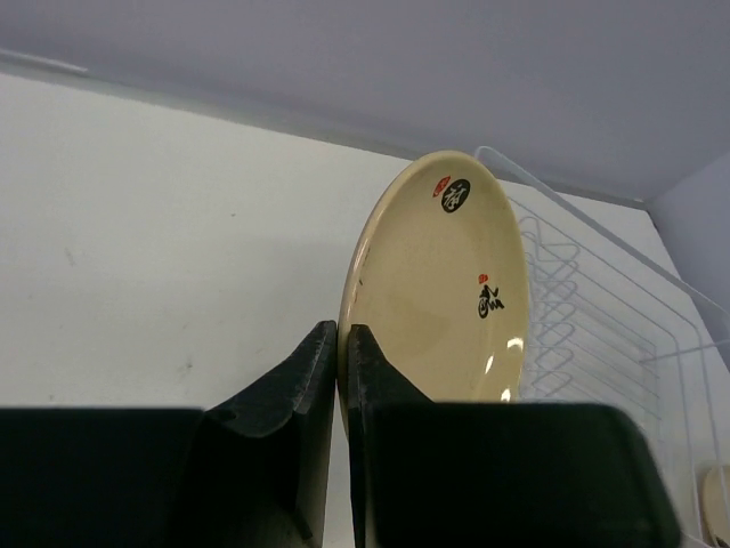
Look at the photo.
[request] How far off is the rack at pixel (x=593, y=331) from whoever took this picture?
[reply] 59.9cm
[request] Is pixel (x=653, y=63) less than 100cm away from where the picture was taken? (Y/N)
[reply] Y
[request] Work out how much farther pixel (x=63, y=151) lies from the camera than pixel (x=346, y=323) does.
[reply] 25.7cm
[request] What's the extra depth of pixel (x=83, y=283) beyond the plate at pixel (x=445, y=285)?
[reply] 15.2cm
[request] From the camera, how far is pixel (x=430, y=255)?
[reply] 19.3cm
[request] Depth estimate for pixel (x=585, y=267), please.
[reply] 66.0cm
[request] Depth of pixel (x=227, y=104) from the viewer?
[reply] 51.0cm
